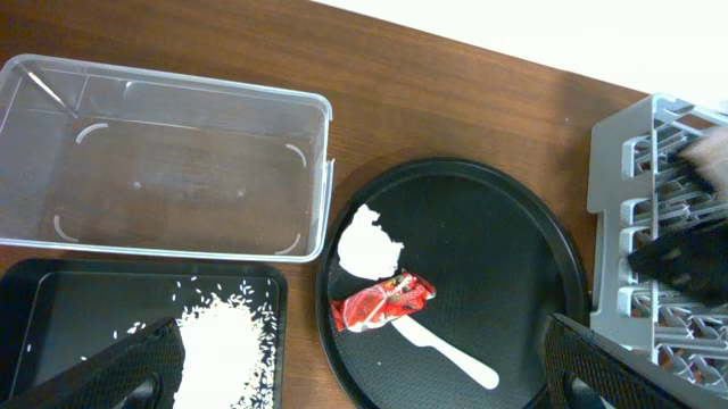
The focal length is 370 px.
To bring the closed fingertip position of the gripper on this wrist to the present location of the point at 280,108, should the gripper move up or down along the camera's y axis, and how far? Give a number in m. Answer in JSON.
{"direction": "up", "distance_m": 0.145}

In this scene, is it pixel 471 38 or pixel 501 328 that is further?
pixel 471 38

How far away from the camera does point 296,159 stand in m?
0.488

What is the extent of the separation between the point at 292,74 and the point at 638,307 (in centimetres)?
54.1

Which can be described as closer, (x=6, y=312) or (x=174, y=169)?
(x=6, y=312)

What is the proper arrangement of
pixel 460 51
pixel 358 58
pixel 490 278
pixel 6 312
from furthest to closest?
pixel 460 51, pixel 358 58, pixel 490 278, pixel 6 312

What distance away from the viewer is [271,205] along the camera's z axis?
46.5cm

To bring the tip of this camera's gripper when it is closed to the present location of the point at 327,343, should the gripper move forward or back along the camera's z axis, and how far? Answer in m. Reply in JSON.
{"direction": "forward", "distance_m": 0.319}

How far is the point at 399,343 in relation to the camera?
0.448 metres

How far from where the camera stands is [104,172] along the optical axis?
1.422ft

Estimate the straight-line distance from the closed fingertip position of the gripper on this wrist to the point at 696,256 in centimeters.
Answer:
33.6

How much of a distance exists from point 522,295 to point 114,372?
50.9 cm

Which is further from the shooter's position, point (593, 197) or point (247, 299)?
point (593, 197)

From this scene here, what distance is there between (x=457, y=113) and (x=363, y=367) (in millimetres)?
385

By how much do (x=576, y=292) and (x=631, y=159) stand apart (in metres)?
0.202

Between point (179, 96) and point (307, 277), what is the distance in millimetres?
253

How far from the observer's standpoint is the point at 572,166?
1.911 feet

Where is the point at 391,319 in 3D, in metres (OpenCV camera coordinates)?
(0.029, 0.140, 0.452)

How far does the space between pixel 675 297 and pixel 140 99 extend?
73.3 cm

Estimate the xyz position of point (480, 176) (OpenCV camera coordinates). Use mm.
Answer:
(161, -41, 528)

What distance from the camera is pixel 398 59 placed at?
57.1 centimetres

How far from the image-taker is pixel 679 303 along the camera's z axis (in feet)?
1.670

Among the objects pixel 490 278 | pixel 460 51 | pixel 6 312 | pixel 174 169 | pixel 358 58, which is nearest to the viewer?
pixel 6 312

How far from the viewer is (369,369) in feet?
1.417

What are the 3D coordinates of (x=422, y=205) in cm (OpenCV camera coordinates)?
(7.4, 0.0, 50.6)

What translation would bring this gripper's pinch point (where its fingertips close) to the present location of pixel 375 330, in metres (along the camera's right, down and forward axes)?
(0.010, 0.118, 0.351)

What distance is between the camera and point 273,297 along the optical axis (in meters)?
0.431
